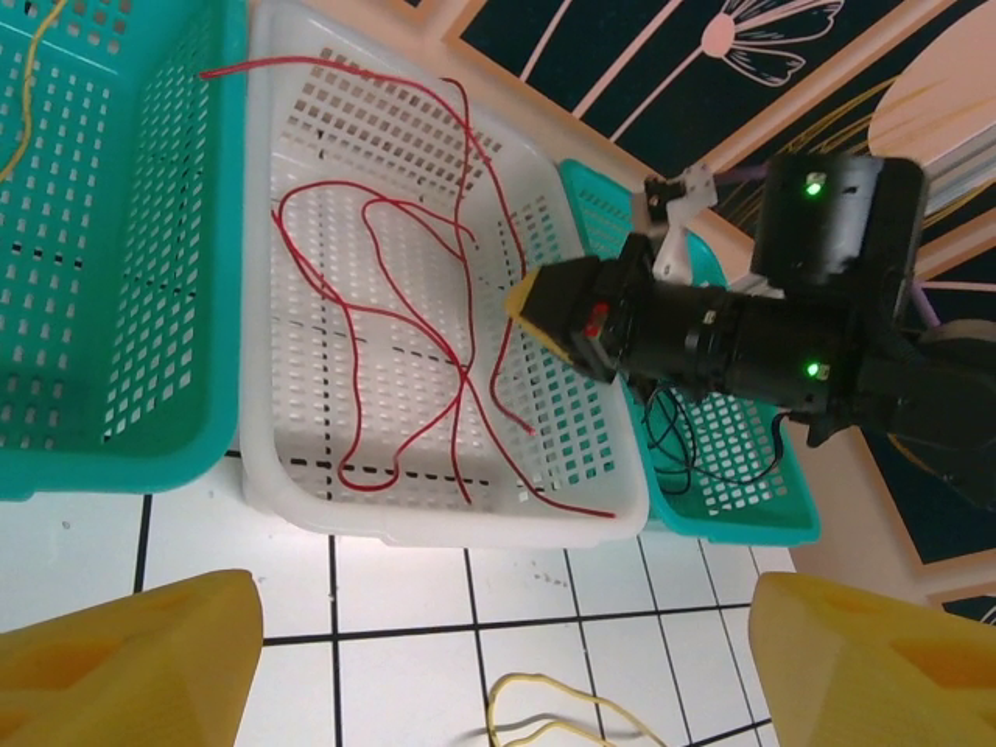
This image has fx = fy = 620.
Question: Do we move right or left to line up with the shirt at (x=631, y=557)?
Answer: shirt not visible

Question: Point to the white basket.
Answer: (x=452, y=522)

